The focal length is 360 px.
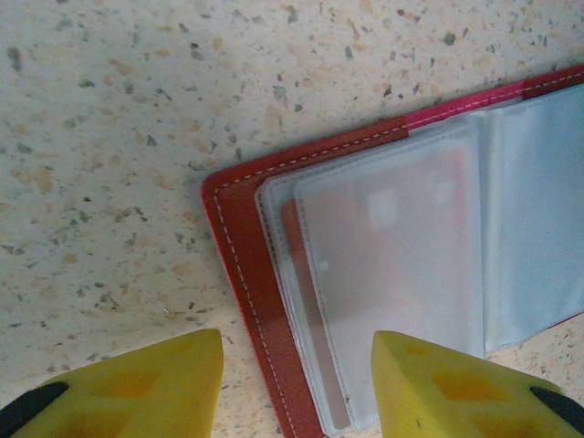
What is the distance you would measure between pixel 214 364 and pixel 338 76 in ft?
0.258

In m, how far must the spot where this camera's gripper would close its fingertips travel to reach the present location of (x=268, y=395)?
0.038

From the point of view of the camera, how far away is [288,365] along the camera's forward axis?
10.7cm

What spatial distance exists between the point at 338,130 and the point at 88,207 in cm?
6.6

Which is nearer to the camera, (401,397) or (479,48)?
(401,397)

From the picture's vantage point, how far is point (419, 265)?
0.106 meters

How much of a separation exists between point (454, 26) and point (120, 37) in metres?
0.085

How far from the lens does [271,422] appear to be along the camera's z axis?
124mm

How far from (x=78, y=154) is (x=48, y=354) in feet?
0.177

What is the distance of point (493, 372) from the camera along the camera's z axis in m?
0.067

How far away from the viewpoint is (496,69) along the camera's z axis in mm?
105

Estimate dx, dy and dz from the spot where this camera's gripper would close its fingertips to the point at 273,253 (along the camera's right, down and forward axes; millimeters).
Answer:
(-6, -25, 0)

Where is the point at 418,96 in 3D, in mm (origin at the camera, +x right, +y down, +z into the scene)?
(36, -35, 100)

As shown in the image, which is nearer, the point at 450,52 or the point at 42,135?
the point at 42,135

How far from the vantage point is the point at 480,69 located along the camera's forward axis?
0.104m

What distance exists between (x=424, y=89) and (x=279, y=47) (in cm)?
4.4

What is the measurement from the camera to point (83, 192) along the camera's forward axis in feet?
0.269

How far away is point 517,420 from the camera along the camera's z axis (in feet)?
0.183

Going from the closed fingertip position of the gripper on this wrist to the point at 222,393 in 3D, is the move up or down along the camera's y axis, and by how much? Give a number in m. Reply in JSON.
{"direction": "down", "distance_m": 0.022}

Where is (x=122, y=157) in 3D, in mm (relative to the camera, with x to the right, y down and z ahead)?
(-39, -14, 82)

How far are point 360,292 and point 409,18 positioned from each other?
0.076 meters

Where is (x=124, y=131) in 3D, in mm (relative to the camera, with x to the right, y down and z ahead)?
(-38, -20, 81)

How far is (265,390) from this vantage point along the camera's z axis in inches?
4.66

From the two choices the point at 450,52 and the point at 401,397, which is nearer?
the point at 401,397

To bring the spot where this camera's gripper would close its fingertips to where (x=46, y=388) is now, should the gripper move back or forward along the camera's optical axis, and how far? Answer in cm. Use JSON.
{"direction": "back", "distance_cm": 3.1}
